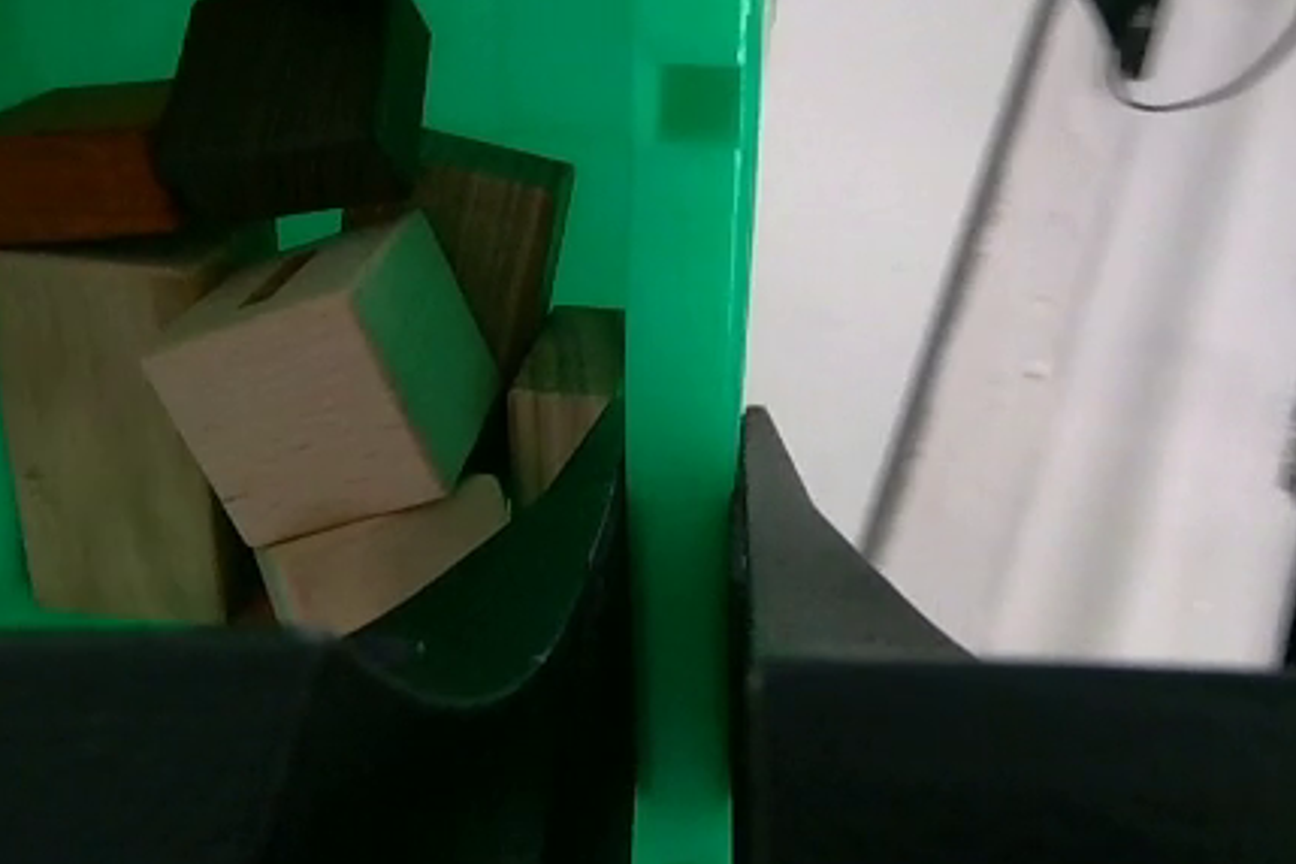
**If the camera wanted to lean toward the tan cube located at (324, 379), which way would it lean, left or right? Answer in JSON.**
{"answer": "left"}

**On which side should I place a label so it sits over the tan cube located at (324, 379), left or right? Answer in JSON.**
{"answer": "left"}

